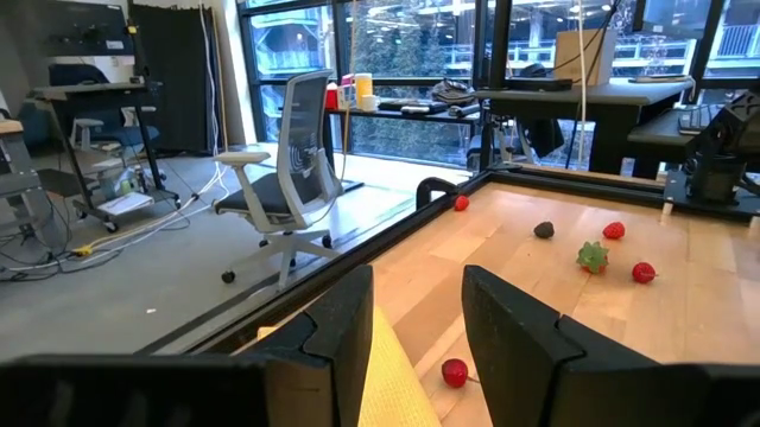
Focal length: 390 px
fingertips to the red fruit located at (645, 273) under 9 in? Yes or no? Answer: no
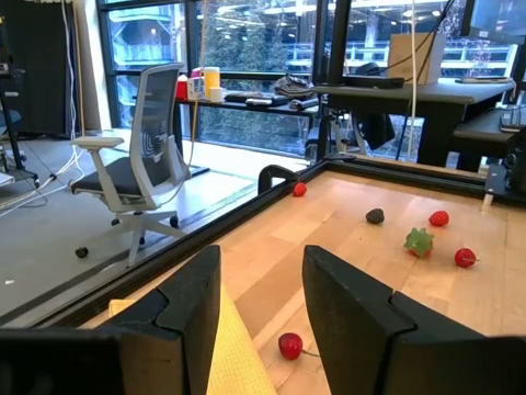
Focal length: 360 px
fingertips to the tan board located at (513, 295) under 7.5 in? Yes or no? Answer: no
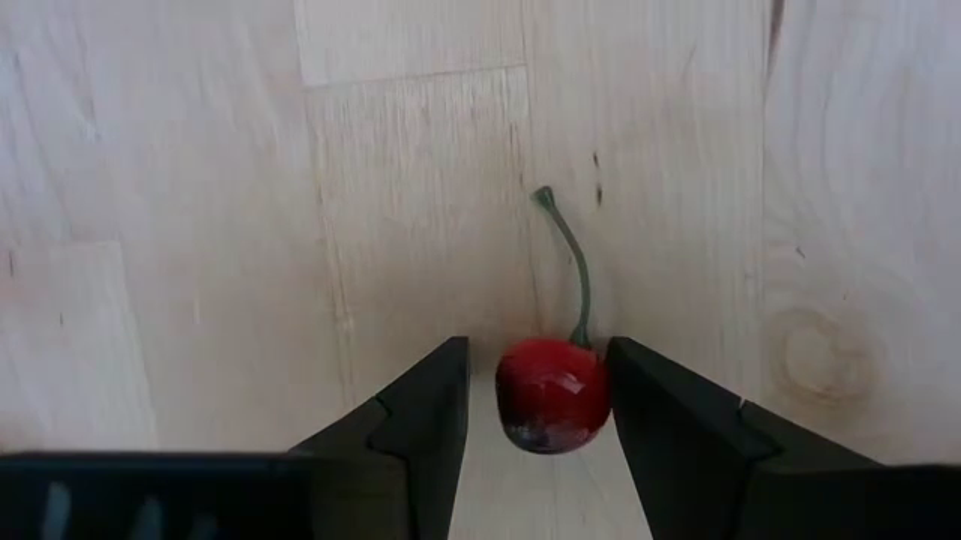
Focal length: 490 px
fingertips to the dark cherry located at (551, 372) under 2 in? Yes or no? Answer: yes
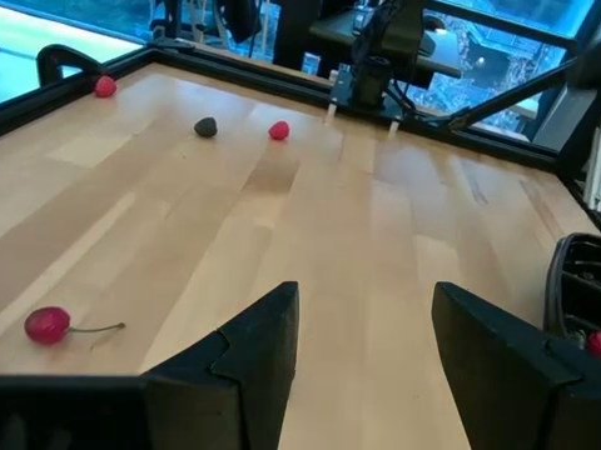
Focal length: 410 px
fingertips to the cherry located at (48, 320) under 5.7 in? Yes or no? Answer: no
